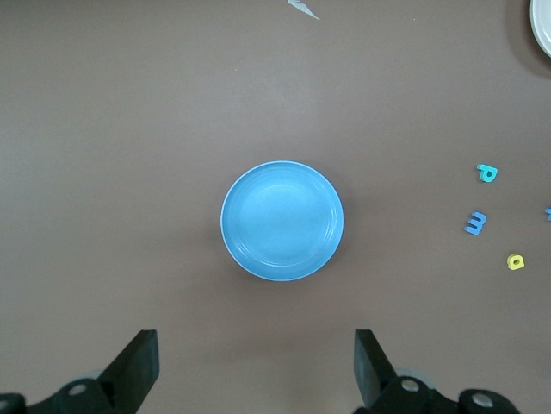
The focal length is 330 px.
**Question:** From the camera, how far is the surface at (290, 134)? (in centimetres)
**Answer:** 53.7

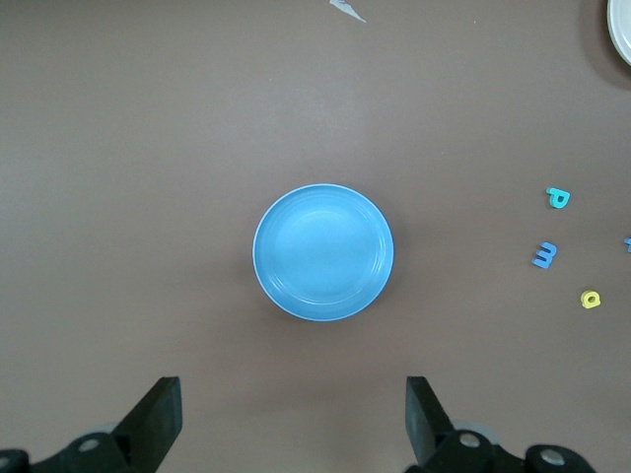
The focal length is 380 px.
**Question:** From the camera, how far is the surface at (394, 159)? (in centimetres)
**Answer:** 54.1

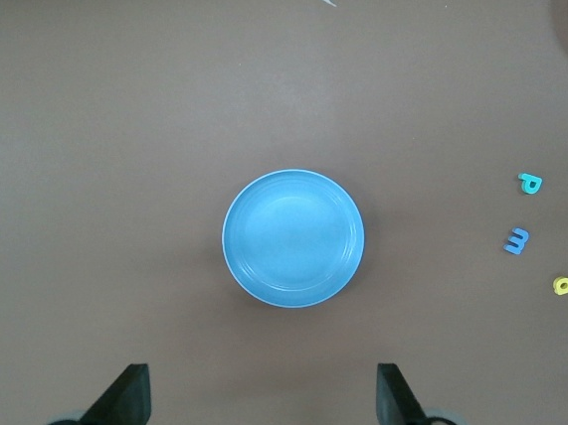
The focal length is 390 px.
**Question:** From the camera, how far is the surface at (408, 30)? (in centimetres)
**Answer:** 52.4

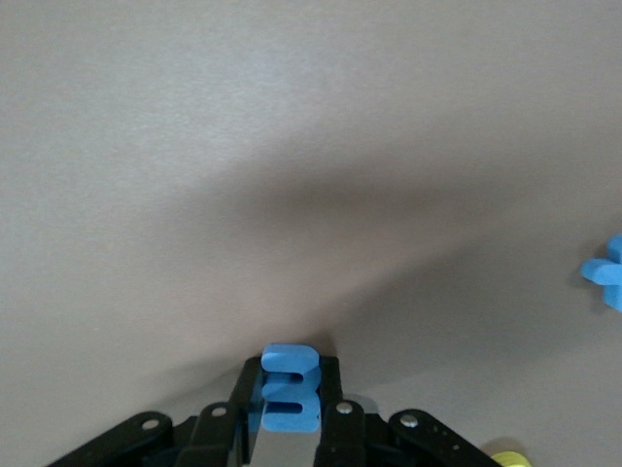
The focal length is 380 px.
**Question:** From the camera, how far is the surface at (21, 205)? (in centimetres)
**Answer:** 14.1

